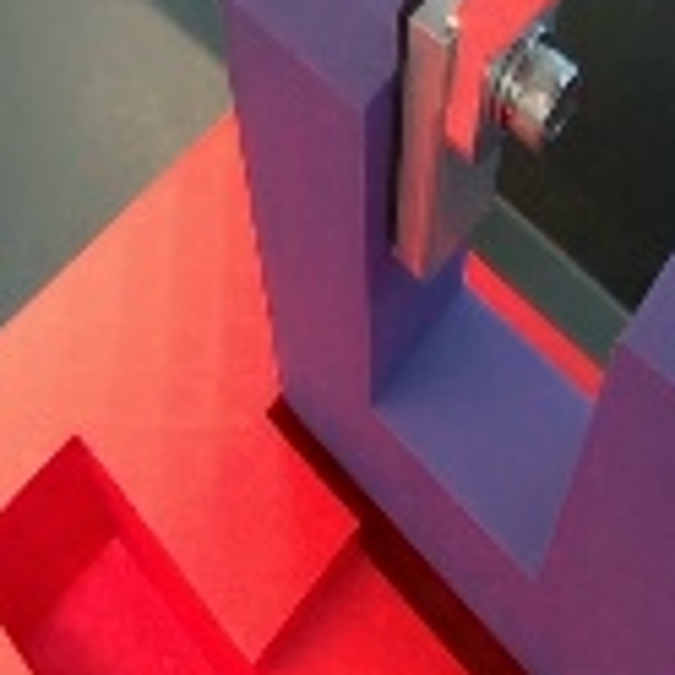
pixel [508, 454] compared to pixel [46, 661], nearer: Pixel [508, 454].
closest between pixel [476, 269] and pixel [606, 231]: Pixel [476, 269].
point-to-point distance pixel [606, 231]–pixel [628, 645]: 15 cm.
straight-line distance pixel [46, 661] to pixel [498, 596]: 13 cm.
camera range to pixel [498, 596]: 17 cm.
